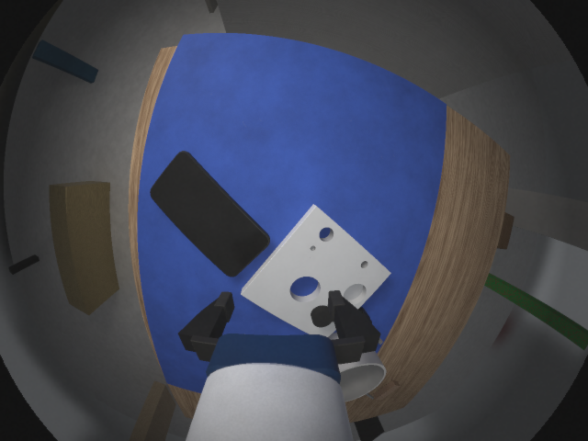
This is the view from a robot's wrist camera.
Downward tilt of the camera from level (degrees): 77
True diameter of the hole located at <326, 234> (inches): 0.6
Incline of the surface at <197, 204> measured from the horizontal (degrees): 0
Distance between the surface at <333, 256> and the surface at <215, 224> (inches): 5.3
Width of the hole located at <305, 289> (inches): 1.4
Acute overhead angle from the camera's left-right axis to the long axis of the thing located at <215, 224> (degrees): 47
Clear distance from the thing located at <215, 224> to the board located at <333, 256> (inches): 0.4
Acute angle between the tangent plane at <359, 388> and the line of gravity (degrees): 1
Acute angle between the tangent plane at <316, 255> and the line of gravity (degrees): 89
